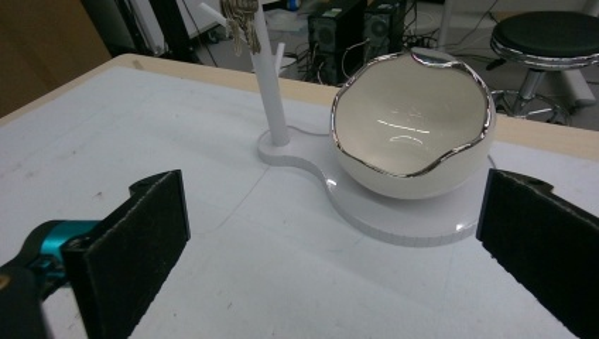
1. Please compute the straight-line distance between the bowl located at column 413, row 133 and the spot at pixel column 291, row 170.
134 mm.
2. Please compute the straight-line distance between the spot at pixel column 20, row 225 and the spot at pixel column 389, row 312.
392 mm.
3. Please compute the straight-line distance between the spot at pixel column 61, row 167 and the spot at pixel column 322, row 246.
365 mm.
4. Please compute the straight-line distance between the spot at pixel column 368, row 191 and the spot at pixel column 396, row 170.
38 mm.
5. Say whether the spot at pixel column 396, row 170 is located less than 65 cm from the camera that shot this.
Yes.
